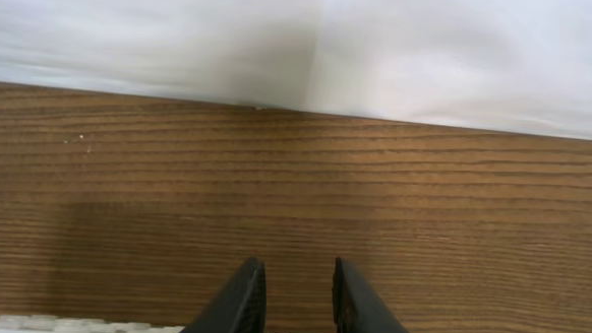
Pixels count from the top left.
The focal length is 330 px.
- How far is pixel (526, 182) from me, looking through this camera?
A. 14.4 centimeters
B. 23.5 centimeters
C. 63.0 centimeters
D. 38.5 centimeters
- B
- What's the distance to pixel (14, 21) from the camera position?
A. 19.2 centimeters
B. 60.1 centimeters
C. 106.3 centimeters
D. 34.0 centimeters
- A
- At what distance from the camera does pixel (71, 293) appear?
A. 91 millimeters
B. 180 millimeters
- B
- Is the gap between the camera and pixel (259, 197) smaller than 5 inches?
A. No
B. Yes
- A
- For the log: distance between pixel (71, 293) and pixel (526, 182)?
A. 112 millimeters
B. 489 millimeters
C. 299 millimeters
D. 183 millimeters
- C
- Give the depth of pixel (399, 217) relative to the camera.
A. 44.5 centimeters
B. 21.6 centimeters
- B
